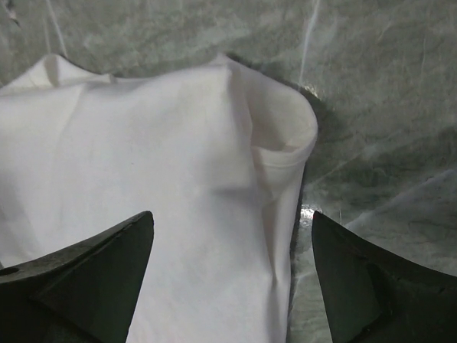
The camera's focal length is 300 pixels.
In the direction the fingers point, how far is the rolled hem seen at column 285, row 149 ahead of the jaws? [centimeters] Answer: about 3.0 centimeters
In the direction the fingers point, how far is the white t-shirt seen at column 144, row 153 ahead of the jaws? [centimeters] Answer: about 4.2 centimeters
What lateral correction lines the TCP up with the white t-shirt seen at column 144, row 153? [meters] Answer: left 0.052 meters
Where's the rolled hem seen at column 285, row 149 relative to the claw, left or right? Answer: right
